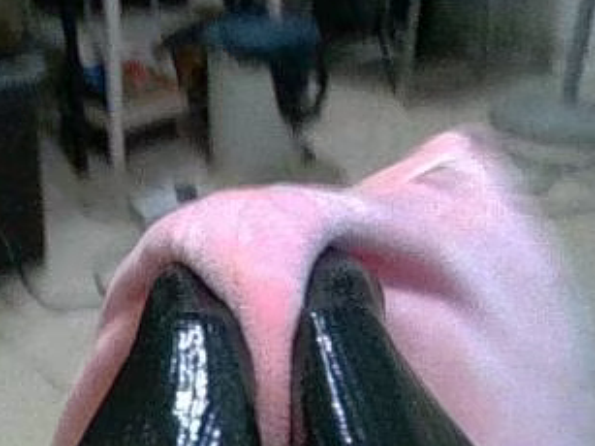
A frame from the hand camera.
**Question:** Estimate the distance that separates the surface at <216, 229> and the surface at <522, 336>.
1) 5.2 inches
2) 2.6 inches
**Answer:** 2

**Question:** I'd like the distance from the camera to the surface at <322, 351>.
1) 2.8 inches
2) 5.0 inches
3) 8.7 inches
**Answer:** 1

**Question:** What's the depth to the surface at <216, 229>?
1) 7.1 inches
2) 1.5 inches
3) 3.3 inches
4) 0.7 inches
**Answer:** 3

**Question:** what is distance between the surface at <322, 351> and the surface at <421, 299>
1) 1.3 inches
2) 1.9 inches
3) 2.9 inches
**Answer:** 2

**Question:** How much farther than the surface at <250, 260> is the surface at <522, 336> from the camera?
1) 1.0 inches
2) 2.0 inches
**Answer:** 2

